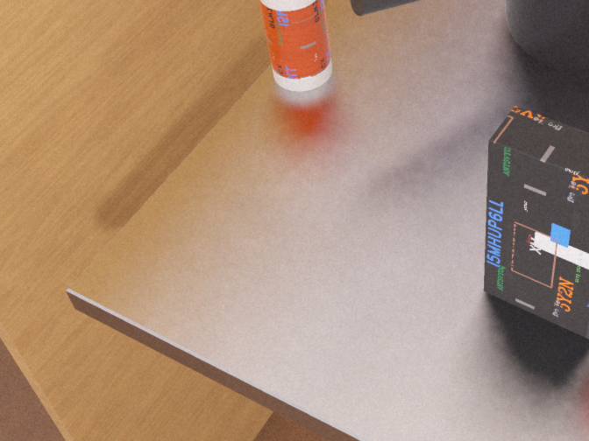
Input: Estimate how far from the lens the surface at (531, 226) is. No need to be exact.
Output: 671 millimeters.
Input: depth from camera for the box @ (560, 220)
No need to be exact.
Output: 648 millimeters.
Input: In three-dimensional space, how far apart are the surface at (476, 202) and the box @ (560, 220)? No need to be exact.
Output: 172 millimeters.
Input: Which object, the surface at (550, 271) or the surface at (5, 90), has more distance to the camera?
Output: The surface at (5, 90).
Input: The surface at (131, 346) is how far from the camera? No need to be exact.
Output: 1160 millimeters.
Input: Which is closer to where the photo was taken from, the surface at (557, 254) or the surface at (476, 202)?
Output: The surface at (557, 254).
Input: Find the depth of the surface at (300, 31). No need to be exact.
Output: 876 millimeters.
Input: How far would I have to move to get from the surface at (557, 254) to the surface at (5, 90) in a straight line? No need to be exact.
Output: 472 millimeters.
